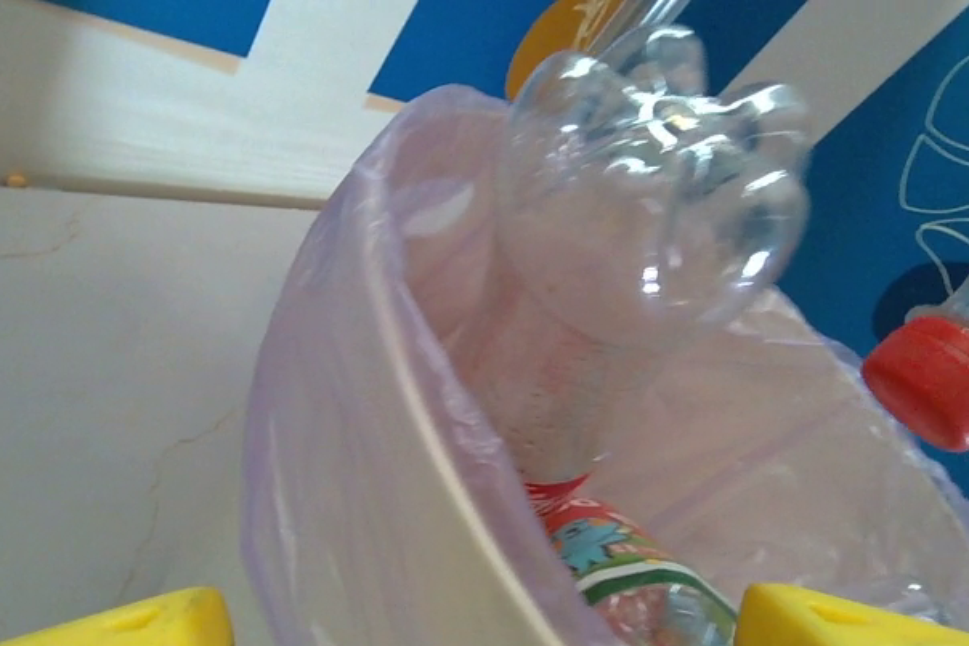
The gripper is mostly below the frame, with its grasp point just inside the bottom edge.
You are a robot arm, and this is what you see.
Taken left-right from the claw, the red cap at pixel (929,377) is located 10.1 cm to the right.
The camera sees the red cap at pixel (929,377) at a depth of 14.1 cm.
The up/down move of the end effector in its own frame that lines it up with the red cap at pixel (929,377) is 1.2 cm up.
